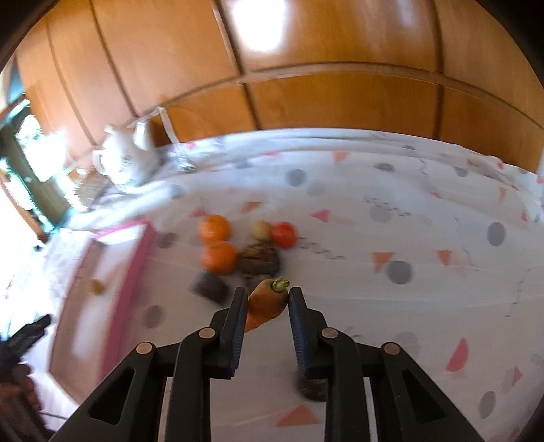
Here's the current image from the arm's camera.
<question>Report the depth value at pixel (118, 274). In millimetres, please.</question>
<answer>About 268 mm.</answer>
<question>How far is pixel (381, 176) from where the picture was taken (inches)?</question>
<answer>About 10.2 in.</answer>
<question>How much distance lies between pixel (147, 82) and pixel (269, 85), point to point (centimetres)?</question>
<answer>About 33.3 cm.</answer>
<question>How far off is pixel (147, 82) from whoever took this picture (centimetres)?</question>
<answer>About 36.2 cm.</answer>
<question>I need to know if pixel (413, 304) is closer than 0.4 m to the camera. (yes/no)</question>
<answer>Yes.</answer>
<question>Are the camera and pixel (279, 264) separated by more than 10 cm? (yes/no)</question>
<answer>Yes.</answer>
